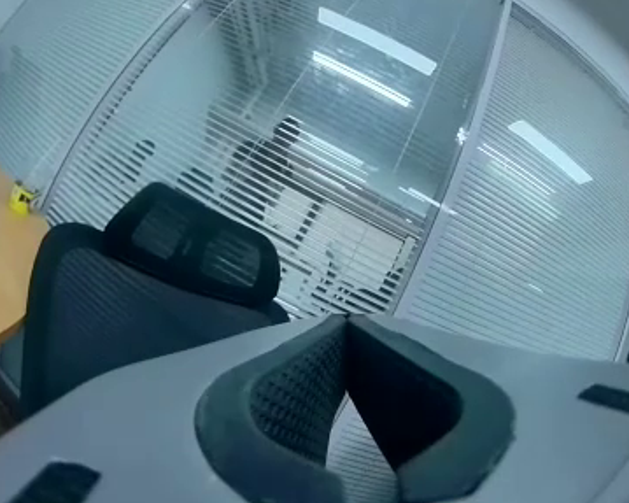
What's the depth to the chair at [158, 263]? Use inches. 18.3 in
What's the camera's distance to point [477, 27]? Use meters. 0.650 m
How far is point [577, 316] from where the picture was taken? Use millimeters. 727 mm
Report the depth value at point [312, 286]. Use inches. 27.5 in
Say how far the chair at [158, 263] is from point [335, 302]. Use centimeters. 42.5 cm
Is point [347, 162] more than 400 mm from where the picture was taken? yes
